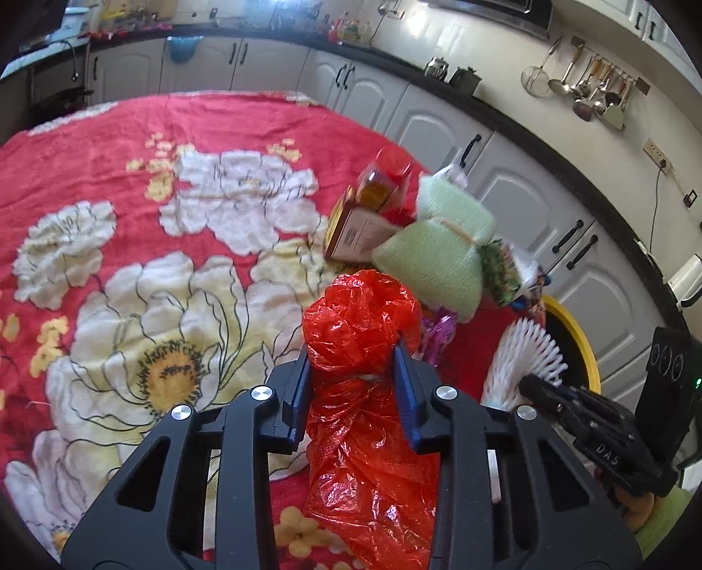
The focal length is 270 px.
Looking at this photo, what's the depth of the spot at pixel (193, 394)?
112 mm
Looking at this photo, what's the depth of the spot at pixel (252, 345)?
143 mm
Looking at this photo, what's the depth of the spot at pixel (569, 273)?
571 mm
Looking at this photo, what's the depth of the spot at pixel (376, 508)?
76 mm
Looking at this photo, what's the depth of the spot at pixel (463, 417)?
66 mm
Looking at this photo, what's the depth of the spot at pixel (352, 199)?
183 mm
